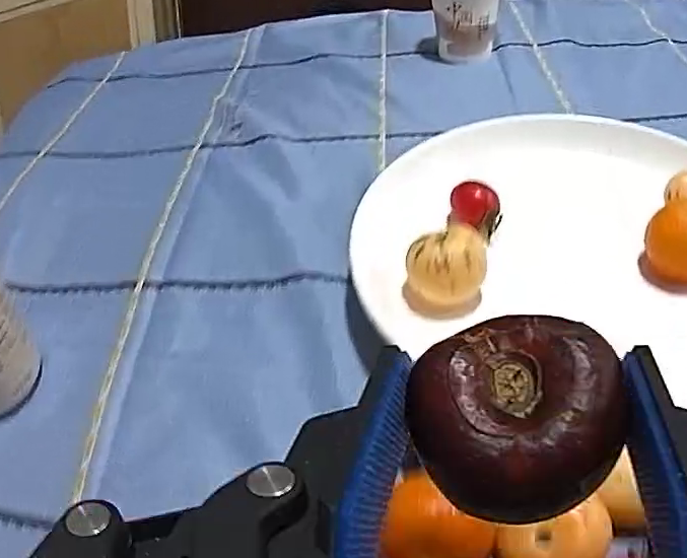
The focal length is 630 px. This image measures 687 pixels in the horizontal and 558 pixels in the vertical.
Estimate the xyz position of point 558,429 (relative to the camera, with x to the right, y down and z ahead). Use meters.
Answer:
(0.035, 0.026, 0.099)

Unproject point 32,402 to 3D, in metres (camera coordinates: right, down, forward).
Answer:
(-0.183, 0.073, 0.324)

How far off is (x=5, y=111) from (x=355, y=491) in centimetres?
158.2

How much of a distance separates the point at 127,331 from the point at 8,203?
0.677ft

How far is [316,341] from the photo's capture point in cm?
33.2

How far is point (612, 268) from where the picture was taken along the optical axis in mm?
328

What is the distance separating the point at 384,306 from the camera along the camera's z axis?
29.5cm

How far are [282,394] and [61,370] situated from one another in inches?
5.52

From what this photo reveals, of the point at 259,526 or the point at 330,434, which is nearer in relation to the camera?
the point at 259,526

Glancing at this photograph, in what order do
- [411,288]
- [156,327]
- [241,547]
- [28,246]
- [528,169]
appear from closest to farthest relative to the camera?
[241,547], [411,288], [156,327], [528,169], [28,246]

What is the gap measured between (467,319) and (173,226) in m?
0.220

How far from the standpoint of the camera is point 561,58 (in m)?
0.557

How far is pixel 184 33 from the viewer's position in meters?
1.309

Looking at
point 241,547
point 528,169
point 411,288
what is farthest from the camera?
point 528,169

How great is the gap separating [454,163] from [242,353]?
0.178 metres

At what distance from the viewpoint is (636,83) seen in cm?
50.4

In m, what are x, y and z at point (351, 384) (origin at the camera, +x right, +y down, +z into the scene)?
(0.003, 0.052, 0.307)

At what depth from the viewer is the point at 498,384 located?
10.8 cm

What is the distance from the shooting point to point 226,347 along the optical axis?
0.338 metres

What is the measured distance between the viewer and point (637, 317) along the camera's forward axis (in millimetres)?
300

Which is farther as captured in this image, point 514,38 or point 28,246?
point 514,38

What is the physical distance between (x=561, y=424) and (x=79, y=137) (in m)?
0.549

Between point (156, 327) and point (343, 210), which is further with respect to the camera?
point (343, 210)
